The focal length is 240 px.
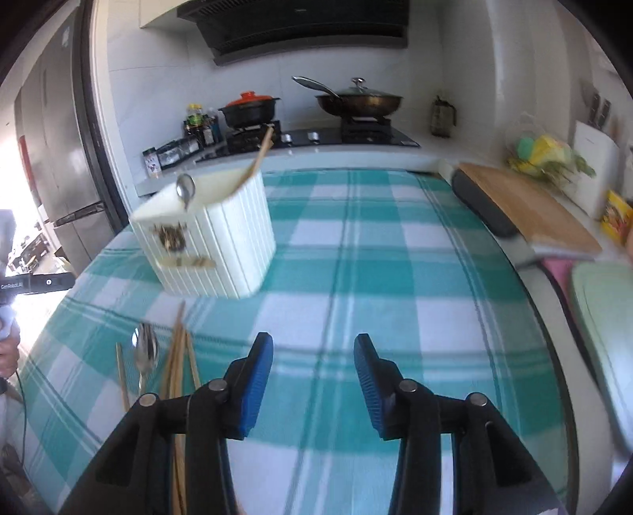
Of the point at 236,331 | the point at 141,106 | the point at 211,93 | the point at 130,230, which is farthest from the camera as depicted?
the point at 211,93

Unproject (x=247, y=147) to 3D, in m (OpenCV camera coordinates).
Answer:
(-0.234, -0.459, 0.775)

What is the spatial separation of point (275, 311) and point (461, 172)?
0.477 meters

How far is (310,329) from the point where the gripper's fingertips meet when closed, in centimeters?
12.2

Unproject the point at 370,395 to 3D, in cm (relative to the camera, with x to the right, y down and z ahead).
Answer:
(2.2, 4.5, 8.1)

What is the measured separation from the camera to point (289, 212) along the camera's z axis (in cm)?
45.3

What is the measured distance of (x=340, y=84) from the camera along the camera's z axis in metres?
0.874

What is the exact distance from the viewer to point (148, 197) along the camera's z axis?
0.749m

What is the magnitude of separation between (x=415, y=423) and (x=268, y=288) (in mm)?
261

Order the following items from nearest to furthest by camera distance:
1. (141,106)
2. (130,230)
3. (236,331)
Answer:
(236,331) → (130,230) → (141,106)

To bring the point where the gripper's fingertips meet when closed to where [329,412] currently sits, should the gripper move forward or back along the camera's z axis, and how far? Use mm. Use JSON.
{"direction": "forward", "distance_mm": 52}

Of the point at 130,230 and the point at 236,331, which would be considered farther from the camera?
the point at 130,230

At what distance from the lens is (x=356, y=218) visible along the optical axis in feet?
1.349

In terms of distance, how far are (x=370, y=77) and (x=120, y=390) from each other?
4.316 ft

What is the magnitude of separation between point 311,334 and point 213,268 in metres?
0.131

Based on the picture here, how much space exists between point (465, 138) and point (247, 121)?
2.778 feet

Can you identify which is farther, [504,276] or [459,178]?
[459,178]

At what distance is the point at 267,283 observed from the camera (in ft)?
1.020

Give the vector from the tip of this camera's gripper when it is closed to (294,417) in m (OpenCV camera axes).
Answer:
(-0.016, 0.084, 0.050)

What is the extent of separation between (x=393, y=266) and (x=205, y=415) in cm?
29.3

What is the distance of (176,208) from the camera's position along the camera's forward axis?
319 millimetres

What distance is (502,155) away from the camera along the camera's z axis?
1.751 ft

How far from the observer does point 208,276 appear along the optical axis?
271 mm

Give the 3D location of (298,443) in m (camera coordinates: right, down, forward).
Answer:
(-0.011, 0.136, 0.161)

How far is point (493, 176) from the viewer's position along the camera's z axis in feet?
1.220

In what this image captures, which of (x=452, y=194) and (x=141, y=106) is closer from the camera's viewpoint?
(x=452, y=194)

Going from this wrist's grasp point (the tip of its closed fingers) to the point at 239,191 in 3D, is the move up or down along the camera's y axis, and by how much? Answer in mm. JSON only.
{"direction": "up", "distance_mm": 122}
